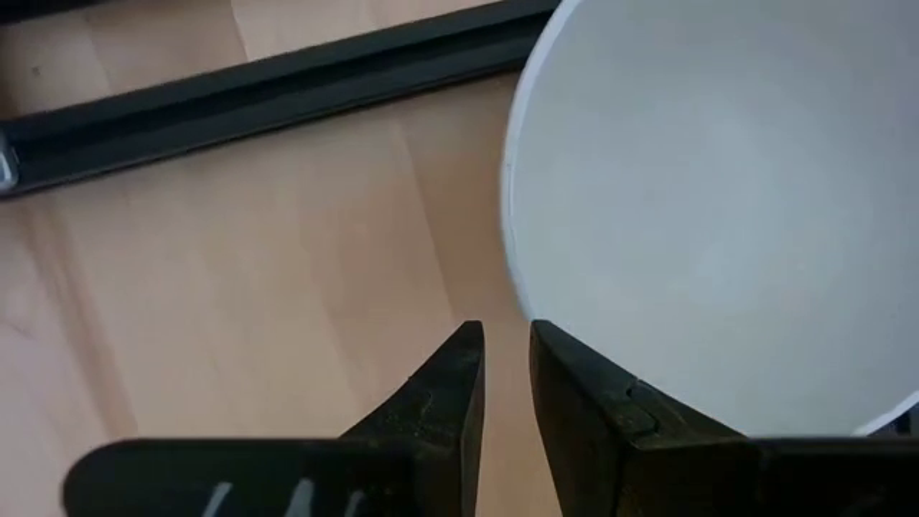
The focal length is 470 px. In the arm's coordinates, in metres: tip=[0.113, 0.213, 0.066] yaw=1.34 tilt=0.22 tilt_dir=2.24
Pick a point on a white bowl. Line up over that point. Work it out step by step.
White bowl: at (718, 216)
Where the gripper would land: (462, 277)
Gap right in the picture ≈ 0.098 m
Gap up in the picture ≈ 0.024 m
Picture right, in the arm's axes = (cos(yaw), sin(yaw)) = (cos(1.34), sin(1.34)) = (0.229, 0.973)
Picture up, in the arm's axes = (-sin(yaw), cos(yaw)) = (-0.973, 0.229)
Move = gap right · picture right + gap up · picture up = 0.098 · (0.229, 0.973) + 0.024 · (-0.973, 0.229) = (-0.001, 0.101) m
Target = tip + move = (0.113, 0.213) + (-0.001, 0.101) = (0.112, 0.314) m
Distance to move = √((-0.001)² + 0.101²) = 0.101 m
Already lined up (within 0.02 m)? 0.101 ≥ 0.02, so no
